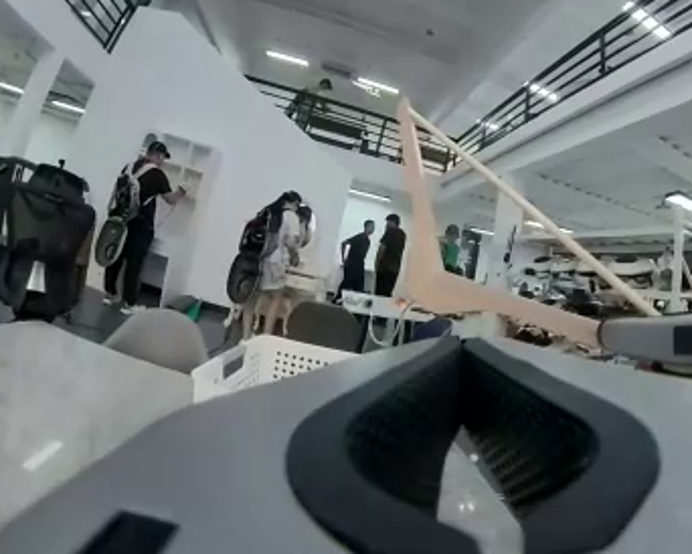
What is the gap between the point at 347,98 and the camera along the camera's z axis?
7703 millimetres

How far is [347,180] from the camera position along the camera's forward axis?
3685 mm

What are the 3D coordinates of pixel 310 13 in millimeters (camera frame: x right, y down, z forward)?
(-1136, -5077, 4906)

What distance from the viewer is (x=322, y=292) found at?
342.2 centimetres

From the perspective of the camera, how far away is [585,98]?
1529 millimetres

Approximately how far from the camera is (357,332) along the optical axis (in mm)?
1844

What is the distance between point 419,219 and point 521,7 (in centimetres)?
502.0

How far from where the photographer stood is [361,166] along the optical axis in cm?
492.3

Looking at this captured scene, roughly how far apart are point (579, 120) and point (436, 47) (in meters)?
4.770

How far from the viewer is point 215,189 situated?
3.428m

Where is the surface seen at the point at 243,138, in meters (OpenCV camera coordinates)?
(-1.237, -1.487, 3.376)

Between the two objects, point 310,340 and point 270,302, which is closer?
point 310,340

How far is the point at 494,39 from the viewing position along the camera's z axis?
3.549 meters

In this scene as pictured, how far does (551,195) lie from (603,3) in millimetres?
3235

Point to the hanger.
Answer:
(421,213)

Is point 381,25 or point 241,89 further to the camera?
point 381,25

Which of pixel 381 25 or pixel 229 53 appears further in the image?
pixel 229 53

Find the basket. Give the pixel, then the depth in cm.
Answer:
(272, 364), 61.1 cm

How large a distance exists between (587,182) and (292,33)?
6.808 meters
